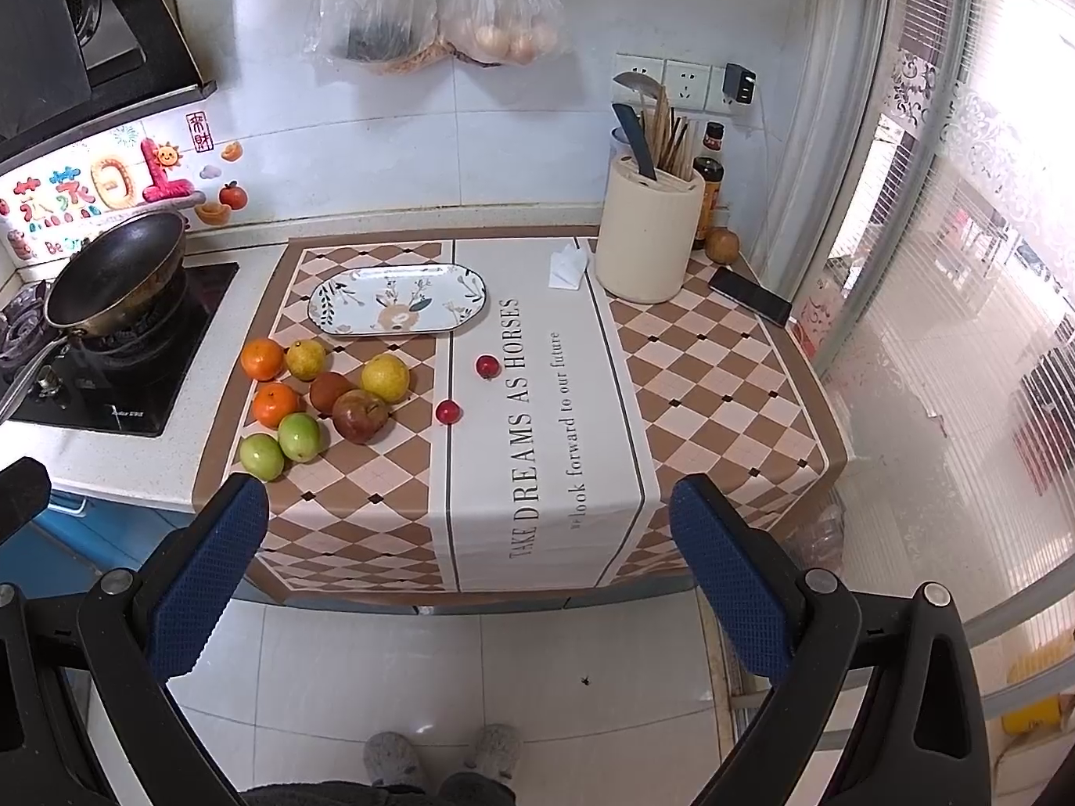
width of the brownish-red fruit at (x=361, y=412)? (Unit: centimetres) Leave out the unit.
6.5

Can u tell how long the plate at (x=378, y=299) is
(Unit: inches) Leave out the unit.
11.1

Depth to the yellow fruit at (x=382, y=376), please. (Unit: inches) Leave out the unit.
23.8

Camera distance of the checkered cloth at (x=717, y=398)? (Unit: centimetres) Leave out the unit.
61.3

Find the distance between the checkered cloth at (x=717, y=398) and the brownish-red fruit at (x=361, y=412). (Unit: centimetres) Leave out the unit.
47.9

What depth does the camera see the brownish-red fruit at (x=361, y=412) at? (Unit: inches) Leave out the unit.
22.1

